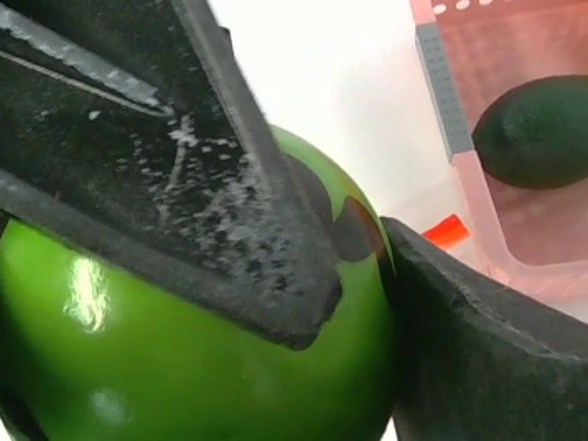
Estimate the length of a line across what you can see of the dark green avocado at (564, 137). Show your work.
Real size ≈ 5.7 cm
Edges: (545, 78), (579, 179)
Apparent size = √((579 − 545)² + (179 − 78)²) = 107 px
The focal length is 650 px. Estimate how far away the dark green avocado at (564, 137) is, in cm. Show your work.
Depth = focal length × real size / apparent size = 650 × 5.7 / 107 = 34.6 cm
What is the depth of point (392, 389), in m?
0.11
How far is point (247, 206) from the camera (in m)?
0.09
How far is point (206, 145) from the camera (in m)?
0.09
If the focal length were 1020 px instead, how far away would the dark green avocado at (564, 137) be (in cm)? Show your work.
Depth = focal length × real size / apparent size = 1020 × 5.7 / 107 = 54.3 cm
